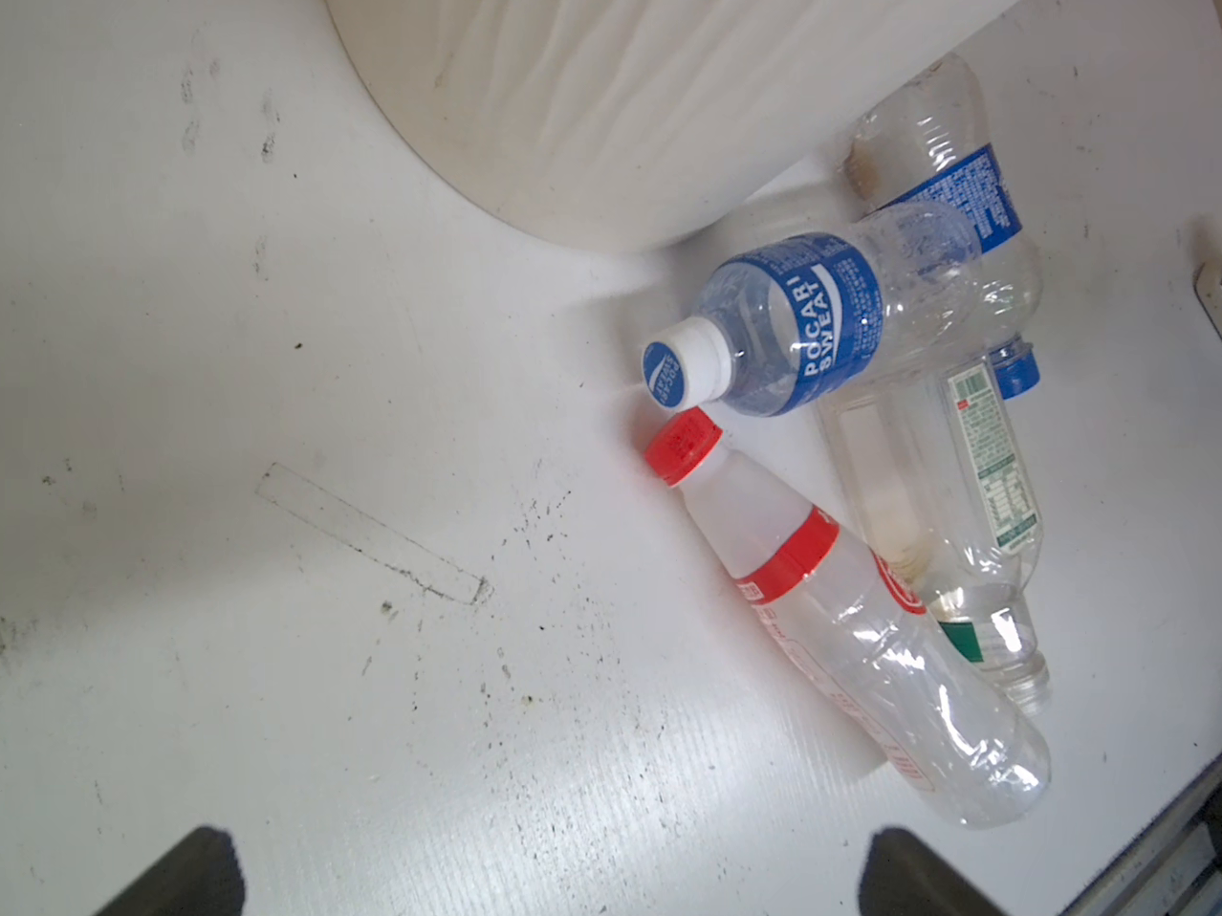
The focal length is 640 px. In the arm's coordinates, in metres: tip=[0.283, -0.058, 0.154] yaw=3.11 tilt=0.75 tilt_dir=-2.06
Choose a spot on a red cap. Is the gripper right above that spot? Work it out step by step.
Red cap: at (686, 440)
Going straight down, the gripper lands at: (398, 731)
Offset right in the picture ≈ 0.101 m
Offset up in the picture ≈ 0.100 m
Picture right, in the arm's axes = (cos(yaw), sin(yaw)) = (cos(3.11), sin(3.11)) = (-1.000, 0.032)
Picture up, in the arm's axes = (-sin(yaw), cos(yaw)) = (-0.032, -1.000)
Move = offset right × picture right + offset up × picture up = 0.101 × (-1.000, 0.032) + 0.100 × (-0.032, -1.000) = (-0.104, -0.097) m
Goal = tip + move = (0.283, -0.058) + (-0.104, -0.097) = (0.179, -0.155) m
Length of the move = √((-0.104)² + (-0.097)²) = 0.142 m
Lined up (within 0.02 m)? 0.142 ≥ 0.02, so no
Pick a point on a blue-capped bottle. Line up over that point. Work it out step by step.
Blue-capped bottle: at (826, 308)
Going straight down, the gripper lands at: (398, 731)
Offset right in the picture ≈ 0.139 m
Offset up in the picture ≈ 0.141 m
Picture right, in the arm's axes = (cos(yaw), sin(yaw)) = (cos(3.11), sin(3.11)) = (-1.000, 0.032)
Picture up, in the arm's axes = (-sin(yaw), cos(yaw)) = (-0.032, -1.000)
Move = offset right × picture right + offset up × picture up = 0.139 × (-1.000, 0.032) + 0.141 × (-0.032, -1.000) = (-0.144, -0.137) m
Goal = tip + move = (0.283, -0.058) + (-0.144, -0.137) = (0.139, -0.195) m
Length of the move = √((-0.144)² + (-0.137)²) = 0.199 m
Lined up already (within 0.02 m)? 0.199 ≥ 0.02, so no
